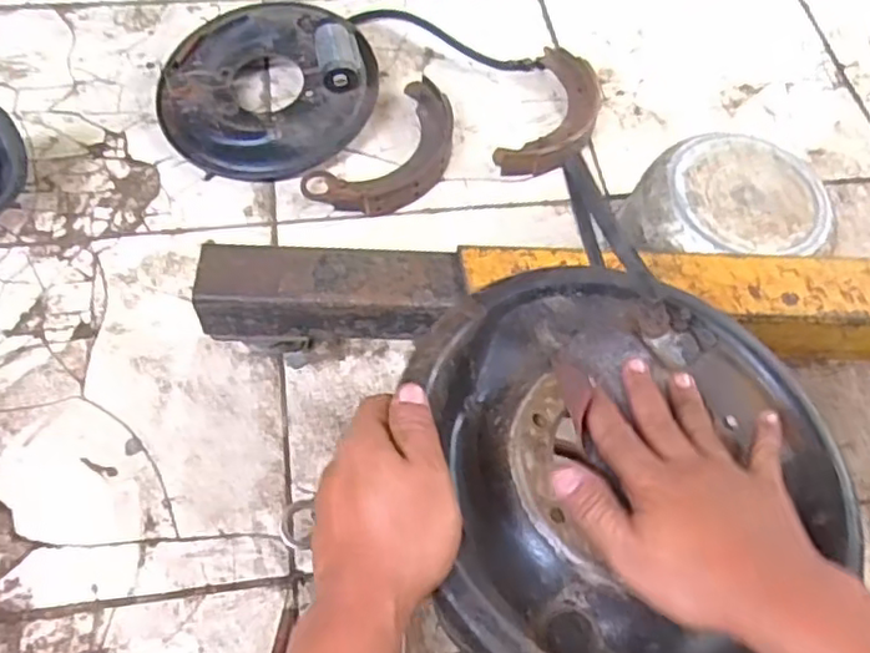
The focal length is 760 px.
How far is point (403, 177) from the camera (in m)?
0.92
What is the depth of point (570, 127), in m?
0.97
